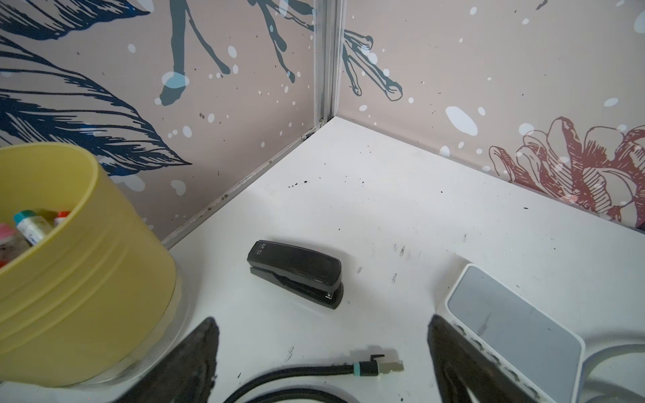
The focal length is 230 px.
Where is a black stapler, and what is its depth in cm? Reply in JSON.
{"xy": [299, 269], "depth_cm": 21.7}
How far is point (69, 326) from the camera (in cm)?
12.9
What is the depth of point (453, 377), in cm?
7.8
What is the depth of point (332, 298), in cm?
23.7
